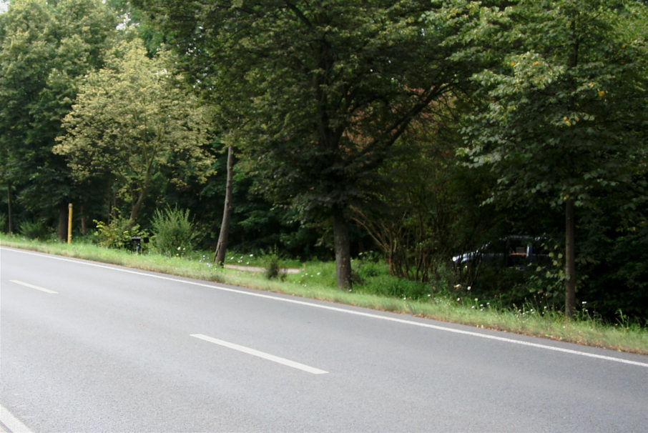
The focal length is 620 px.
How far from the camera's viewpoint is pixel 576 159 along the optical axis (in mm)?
10570

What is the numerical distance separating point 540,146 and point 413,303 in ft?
11.5

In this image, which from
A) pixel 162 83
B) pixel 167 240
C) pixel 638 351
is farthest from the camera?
pixel 162 83

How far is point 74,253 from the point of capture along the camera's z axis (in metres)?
23.7

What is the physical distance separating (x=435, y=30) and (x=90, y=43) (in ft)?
93.6

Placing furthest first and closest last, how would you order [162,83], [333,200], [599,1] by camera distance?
[162,83] > [333,200] > [599,1]

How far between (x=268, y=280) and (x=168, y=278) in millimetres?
2548

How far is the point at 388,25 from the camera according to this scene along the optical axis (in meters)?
14.6

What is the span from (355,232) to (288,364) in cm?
2594

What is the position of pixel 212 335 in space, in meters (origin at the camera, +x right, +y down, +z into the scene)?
(-1.47, 1.57, 8.12)

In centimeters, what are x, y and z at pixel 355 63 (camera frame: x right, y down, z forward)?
(73, -359, 1452)

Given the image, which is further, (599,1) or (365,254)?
(365,254)

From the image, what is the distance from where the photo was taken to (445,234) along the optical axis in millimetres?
19703

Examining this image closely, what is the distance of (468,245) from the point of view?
1877 cm

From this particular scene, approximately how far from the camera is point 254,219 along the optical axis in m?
38.4

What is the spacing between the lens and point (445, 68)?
639 inches

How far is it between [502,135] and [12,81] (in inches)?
1300

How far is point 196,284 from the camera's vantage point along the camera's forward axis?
46.8 ft

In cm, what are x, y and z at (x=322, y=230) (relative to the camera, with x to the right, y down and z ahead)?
(-4, 54, 2389)

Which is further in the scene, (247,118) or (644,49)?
(247,118)

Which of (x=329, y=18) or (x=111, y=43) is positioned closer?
(x=329, y=18)

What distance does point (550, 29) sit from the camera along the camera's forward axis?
10164 millimetres

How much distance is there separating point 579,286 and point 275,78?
30.3 feet
